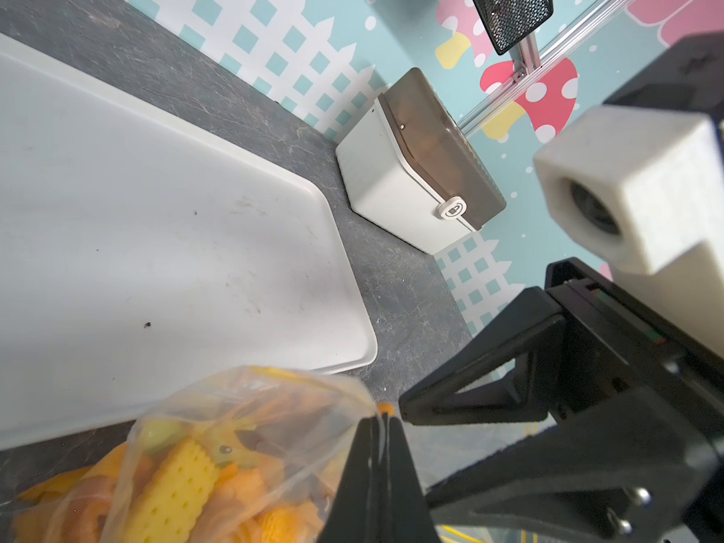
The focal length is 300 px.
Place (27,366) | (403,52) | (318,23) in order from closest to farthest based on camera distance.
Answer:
(27,366)
(318,23)
(403,52)

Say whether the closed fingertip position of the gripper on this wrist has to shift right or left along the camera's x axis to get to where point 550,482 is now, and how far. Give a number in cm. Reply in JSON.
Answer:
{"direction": "right", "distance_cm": 5.1}

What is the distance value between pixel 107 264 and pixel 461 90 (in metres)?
0.79

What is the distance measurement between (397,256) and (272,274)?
1.085 ft

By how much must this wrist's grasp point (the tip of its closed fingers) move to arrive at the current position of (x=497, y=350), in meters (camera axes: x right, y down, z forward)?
(0.053, -0.017, 0.030)

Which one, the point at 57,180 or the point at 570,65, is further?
the point at 570,65

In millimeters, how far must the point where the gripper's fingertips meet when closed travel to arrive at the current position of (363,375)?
273

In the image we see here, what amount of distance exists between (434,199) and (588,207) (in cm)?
50.0

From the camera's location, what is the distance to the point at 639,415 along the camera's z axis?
0.285ft

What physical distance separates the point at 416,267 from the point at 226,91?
454mm

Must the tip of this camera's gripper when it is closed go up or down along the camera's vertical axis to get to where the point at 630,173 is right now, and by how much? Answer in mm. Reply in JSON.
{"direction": "up", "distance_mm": 66}

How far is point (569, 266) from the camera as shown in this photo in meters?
0.14

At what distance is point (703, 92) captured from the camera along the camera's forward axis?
0.190 feet

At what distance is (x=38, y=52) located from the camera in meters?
0.24

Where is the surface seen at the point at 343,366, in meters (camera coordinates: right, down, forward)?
(-0.019, 0.098, 0.341)

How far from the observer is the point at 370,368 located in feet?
1.23

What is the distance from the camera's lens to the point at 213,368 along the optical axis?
0.23 meters

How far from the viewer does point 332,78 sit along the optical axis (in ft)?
1.94

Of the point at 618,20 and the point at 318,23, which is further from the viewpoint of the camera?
the point at 618,20

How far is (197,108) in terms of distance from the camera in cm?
37.2

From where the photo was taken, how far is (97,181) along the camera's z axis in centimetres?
23.8

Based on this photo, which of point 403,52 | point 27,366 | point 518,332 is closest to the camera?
point 518,332

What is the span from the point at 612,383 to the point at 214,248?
29.6 cm

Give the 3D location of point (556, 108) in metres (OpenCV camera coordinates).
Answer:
(0.467, -0.365, 0.695)

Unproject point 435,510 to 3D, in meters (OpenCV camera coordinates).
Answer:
(0.025, 0.075, 0.102)

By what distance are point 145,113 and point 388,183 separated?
0.33m
